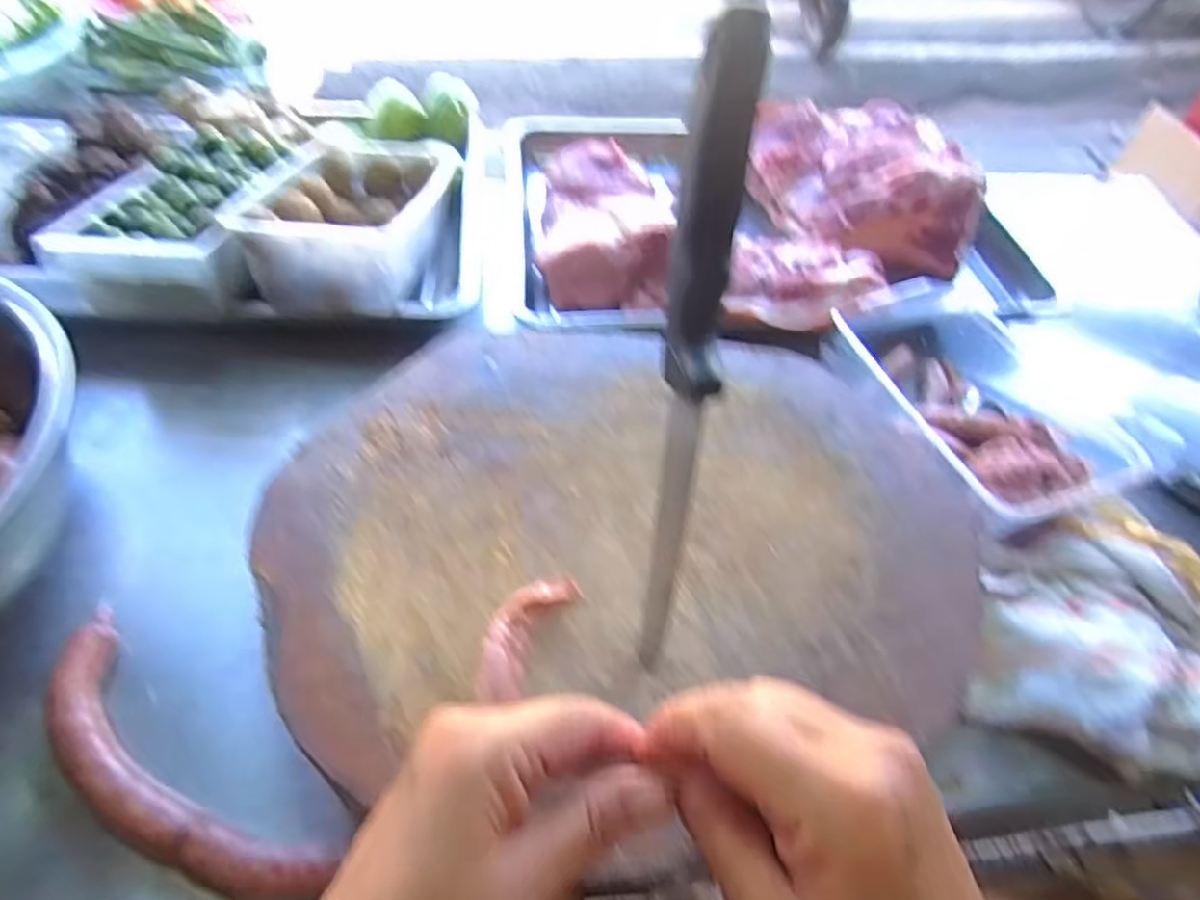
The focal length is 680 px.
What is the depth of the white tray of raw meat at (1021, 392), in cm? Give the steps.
Endpoints: (833, 311), (1042, 523)
True span: about 26.5 cm
Span in the image = sqrt((1042 - 833)^2 + (523 - 311)^2) = 298 px
Depth = focal length * true span / span in the image = 680 * 26.5 / 298 = 60.5 cm
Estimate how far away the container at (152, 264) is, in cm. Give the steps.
Endpoints: (34, 257), (281, 163)
True span: about 25.3 cm
Span in the image = sqrt((281 - 34)^2 + (257 - 163)^2) = 264 px
Depth = focal length * true span / span in the image = 680 * 25.3 / 264 = 65.2 cm
